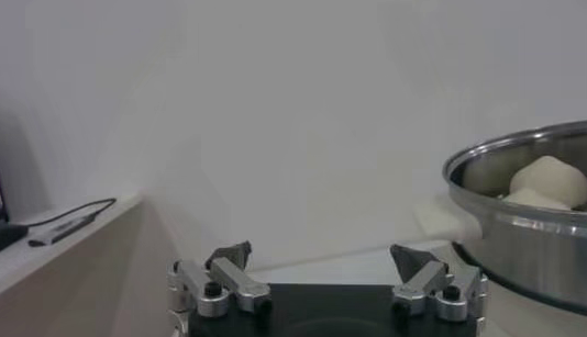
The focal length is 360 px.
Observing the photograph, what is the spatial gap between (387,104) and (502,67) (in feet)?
0.679

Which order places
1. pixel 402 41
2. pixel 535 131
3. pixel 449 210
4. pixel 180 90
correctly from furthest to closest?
pixel 180 90 → pixel 402 41 → pixel 535 131 → pixel 449 210

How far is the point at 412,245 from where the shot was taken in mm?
684

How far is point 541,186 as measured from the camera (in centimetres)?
38.1

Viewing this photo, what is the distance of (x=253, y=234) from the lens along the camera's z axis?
724 mm

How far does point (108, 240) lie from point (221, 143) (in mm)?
321

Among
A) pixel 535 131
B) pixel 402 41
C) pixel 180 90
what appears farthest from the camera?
pixel 180 90

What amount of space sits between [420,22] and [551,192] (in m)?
0.368

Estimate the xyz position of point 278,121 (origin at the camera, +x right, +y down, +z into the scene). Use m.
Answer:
(-0.027, -0.087, 0.671)

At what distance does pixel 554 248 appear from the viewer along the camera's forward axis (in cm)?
23.5

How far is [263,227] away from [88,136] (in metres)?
0.382

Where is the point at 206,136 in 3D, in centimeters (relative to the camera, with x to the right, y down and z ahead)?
(-16.4, -6.0, 69.0)

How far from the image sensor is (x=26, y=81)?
0.700m

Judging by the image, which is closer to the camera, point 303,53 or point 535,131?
point 535,131

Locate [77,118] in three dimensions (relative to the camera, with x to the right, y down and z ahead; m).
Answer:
(-0.415, -0.097, 0.706)

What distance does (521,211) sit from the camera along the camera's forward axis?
24.9cm

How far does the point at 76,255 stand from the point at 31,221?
0.126 m

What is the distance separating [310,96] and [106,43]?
38.9 centimetres

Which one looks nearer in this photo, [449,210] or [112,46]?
[449,210]

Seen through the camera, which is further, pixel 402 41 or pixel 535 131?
pixel 402 41

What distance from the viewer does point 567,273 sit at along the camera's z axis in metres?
0.234

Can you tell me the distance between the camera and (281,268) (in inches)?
28.43

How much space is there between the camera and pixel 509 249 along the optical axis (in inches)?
10.53
